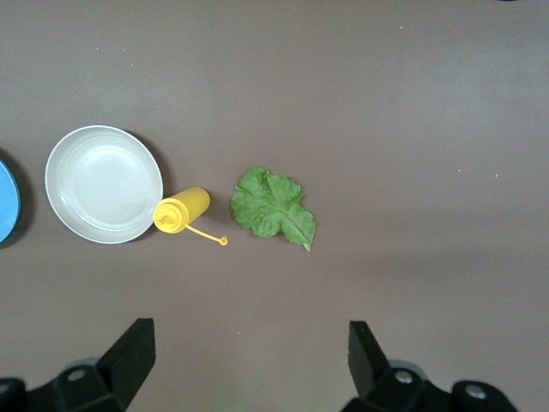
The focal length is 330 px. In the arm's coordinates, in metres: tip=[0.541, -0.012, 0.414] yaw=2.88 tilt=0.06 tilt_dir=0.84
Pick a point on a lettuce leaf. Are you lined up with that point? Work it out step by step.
Lettuce leaf: at (266, 206)
Going straight down, the gripper lands at: (274, 202)
Gap right in the image ≈ -0.014 m
Gap up in the image ≈ -0.007 m
Image right, in the arm's axes = (cos(yaw), sin(yaw)) = (cos(2.88), sin(2.88)) = (-0.966, 0.259)
Image up, in the arm's axes = (-sin(yaw), cos(yaw)) = (-0.259, -0.966)
Move = gap right × image right + gap up × image up = -0.014 × (-0.966, 0.259) + (-0.007) × (-0.259, -0.966) = (0.015, 0.003) m
Goal = tip + move = (0.541, -0.012) + (0.015, 0.003) = (0.556, -0.009) m
Distance to move = √(0.015² + 0.003²) = 0.015 m
Lined up (within 0.02 m)? 0.015 < 0.02, so yes
